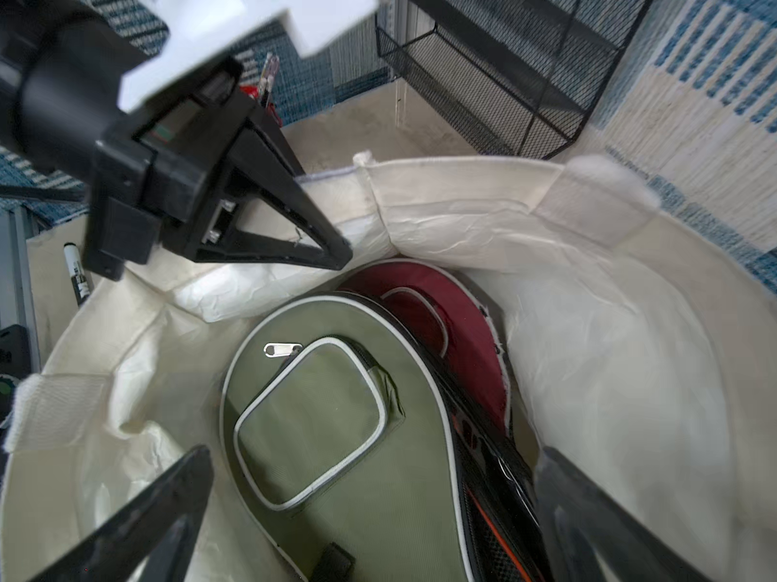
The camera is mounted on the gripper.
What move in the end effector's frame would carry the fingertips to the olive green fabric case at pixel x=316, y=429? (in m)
Left by 0.049 meters, down by 0.127 meters, forward by 0.127 meters

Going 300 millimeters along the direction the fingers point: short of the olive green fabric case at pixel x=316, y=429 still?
No

